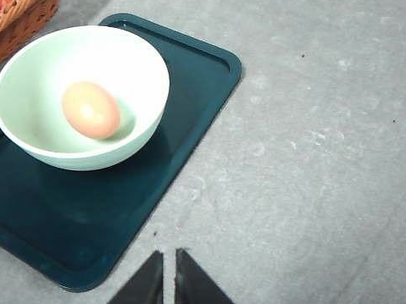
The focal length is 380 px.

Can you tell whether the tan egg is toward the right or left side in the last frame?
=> Left
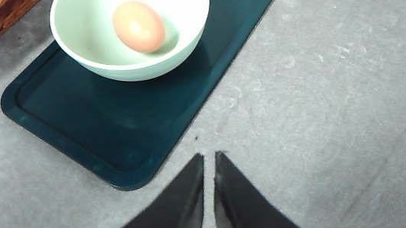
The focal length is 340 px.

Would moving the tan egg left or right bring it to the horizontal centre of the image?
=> Right
